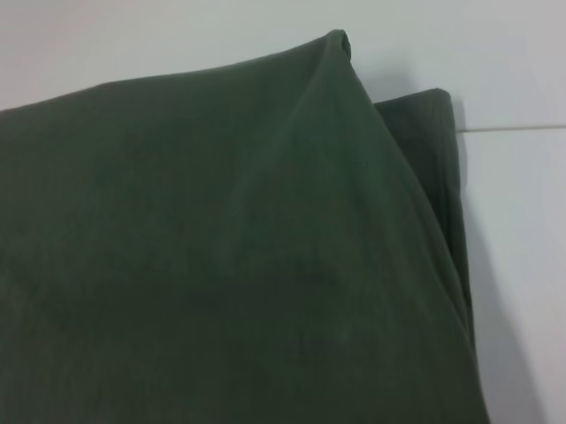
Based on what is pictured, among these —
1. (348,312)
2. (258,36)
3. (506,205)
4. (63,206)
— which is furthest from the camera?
(258,36)

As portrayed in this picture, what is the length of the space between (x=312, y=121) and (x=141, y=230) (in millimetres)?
108

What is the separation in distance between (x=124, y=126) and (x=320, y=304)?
18.8cm

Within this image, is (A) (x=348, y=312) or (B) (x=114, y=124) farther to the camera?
(B) (x=114, y=124)

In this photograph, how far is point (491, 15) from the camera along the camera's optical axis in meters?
0.335

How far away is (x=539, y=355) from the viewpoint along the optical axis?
0.213 meters

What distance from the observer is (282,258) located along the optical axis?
0.803 feet

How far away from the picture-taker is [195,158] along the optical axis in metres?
0.307

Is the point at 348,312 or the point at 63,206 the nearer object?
the point at 348,312

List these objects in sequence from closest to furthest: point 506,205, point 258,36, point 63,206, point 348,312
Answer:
point 348,312 < point 506,205 < point 63,206 < point 258,36

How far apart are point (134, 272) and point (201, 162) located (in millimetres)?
72

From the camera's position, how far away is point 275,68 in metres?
0.311

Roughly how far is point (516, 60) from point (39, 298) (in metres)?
0.290

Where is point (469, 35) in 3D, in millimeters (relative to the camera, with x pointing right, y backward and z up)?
(110, -329, 108)

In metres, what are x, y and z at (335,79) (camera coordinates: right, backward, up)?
(0.024, -0.276, 0.069)

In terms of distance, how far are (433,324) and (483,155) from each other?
10.6 centimetres

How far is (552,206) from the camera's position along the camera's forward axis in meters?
0.250

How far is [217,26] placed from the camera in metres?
0.389

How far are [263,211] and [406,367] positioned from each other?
10.0 cm

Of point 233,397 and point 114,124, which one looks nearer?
point 233,397

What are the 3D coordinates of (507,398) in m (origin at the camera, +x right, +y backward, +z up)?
(0.083, -0.206, -0.071)

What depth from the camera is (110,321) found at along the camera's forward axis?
0.259 metres

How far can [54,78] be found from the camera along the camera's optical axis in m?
0.392
